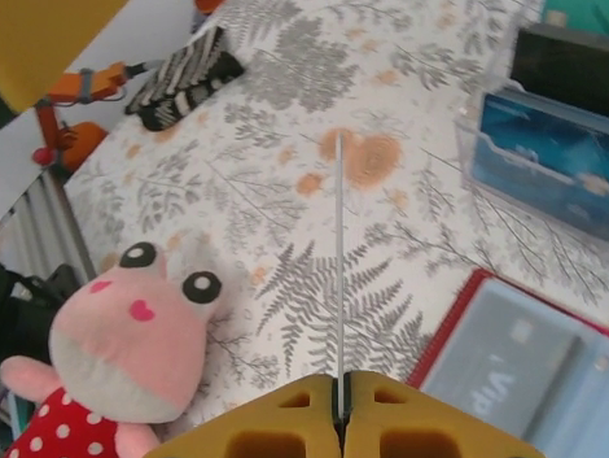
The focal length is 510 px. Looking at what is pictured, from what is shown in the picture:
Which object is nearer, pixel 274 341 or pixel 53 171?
pixel 274 341

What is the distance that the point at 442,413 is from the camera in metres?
0.07

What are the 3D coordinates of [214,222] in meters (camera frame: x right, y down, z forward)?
(-0.078, -0.006, 0.451)

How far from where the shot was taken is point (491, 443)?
65 mm

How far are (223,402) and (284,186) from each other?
0.17 meters

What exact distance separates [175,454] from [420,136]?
1.060ft

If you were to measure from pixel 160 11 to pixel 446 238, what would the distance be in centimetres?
54.3

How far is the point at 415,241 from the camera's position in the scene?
325 millimetres

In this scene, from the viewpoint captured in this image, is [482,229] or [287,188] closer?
[482,229]

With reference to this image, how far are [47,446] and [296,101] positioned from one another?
0.32m

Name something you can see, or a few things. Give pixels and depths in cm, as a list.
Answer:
- grey card [513, 361]: 24.9 cm

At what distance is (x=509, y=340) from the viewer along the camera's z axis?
25.5 centimetres

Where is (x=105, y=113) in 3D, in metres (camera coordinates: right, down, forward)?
(-0.271, -0.158, 0.712)

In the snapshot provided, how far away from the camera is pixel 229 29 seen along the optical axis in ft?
1.92

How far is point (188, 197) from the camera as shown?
489 mm

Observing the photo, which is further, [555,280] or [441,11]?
[441,11]

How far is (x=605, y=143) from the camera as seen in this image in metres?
0.23

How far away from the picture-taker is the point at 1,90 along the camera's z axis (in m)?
0.10
